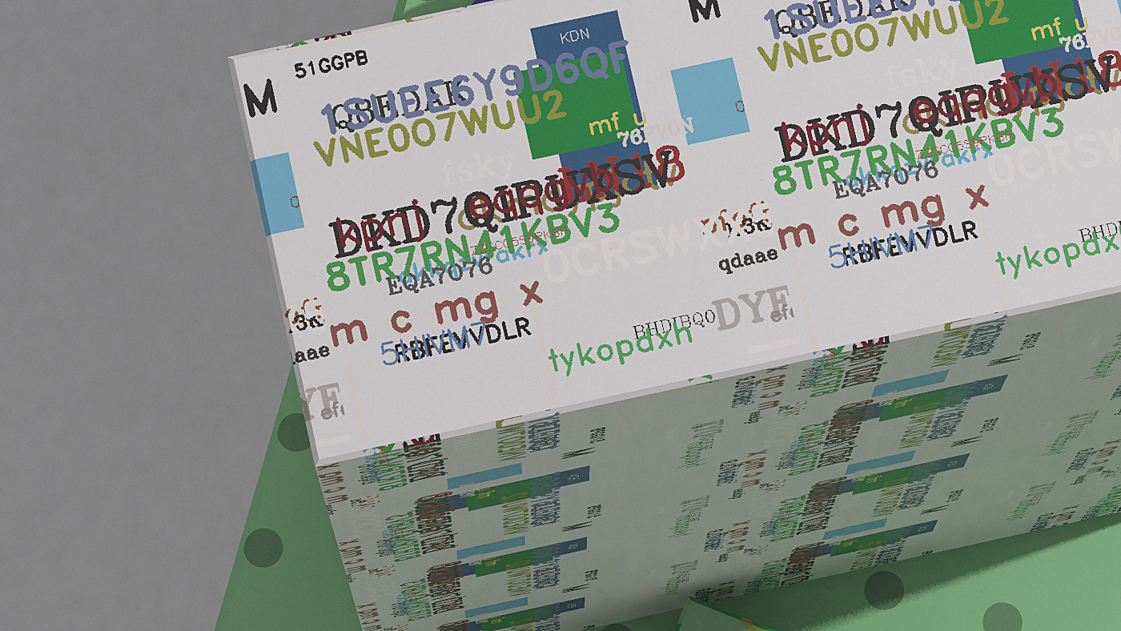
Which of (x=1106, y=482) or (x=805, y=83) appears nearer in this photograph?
(x=805, y=83)

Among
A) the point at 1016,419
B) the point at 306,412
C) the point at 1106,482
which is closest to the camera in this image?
the point at 306,412

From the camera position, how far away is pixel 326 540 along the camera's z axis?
0.866 metres

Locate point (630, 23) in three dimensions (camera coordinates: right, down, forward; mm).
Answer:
(10, -42, 659)

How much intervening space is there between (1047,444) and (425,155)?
0.525 feet

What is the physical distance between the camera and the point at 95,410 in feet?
5.907

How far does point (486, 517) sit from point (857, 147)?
10.0 cm

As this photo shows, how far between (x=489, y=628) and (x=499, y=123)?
0.197 m

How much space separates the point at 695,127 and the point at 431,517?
0.286ft

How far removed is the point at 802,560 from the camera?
83.7 centimetres

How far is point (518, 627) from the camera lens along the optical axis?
84.0 centimetres

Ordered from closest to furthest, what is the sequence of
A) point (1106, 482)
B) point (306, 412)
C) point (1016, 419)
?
1. point (306, 412)
2. point (1016, 419)
3. point (1106, 482)

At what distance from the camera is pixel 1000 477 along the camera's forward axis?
79.3cm

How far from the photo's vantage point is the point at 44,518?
70.52 inches

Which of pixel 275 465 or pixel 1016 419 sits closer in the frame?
pixel 1016 419

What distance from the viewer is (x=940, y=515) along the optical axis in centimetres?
82.0

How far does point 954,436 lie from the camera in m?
0.740

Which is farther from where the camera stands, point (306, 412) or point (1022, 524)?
point (1022, 524)

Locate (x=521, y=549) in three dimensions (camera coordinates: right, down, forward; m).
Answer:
(-0.006, 0.039, 0.756)

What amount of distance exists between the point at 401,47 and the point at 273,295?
3.792 feet

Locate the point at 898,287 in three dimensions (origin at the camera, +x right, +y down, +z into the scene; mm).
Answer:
(48, -4, 651)

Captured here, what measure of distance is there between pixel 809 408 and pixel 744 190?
4.8 centimetres

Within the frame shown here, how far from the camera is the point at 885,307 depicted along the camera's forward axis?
65.0 centimetres
